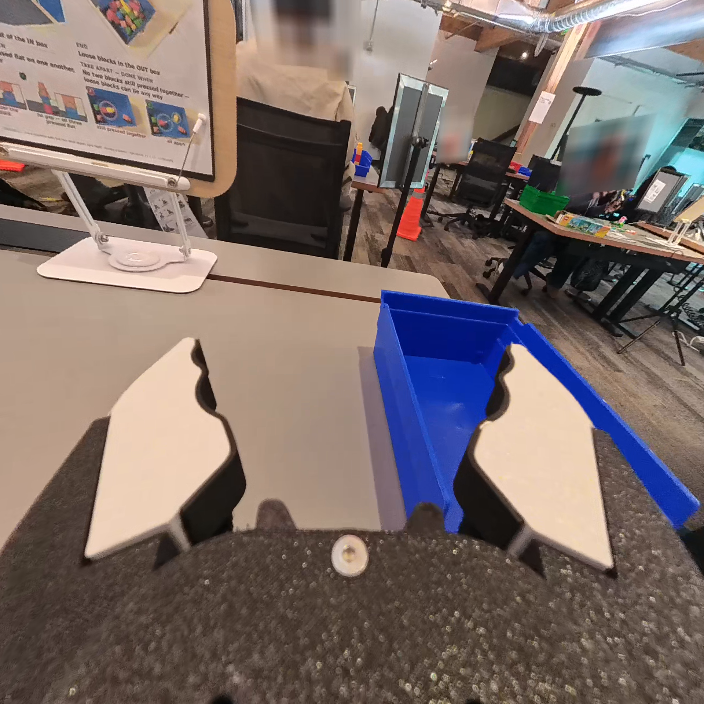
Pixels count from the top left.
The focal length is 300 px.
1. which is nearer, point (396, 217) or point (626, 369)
point (396, 217)
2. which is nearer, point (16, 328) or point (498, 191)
point (16, 328)
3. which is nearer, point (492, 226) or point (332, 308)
point (332, 308)
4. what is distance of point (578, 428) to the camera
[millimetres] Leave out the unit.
79
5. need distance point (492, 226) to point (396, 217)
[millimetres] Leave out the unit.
3778
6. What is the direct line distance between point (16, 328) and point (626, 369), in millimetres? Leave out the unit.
2930
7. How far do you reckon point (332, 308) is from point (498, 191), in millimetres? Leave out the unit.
4090
